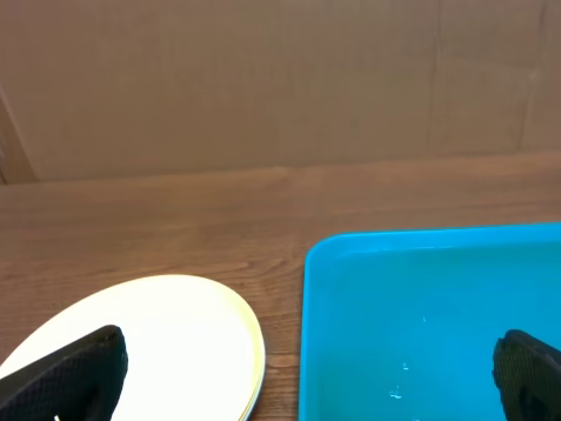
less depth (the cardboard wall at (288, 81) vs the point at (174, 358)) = The point at (174, 358)
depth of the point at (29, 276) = 433 millimeters
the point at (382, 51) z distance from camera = 538 millimeters
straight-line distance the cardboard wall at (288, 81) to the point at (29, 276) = 411 millimeters
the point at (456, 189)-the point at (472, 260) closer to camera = The point at (472, 260)
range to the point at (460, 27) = 513 millimeters
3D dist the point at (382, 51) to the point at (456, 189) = 225 millimeters
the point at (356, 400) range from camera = 254 millimeters
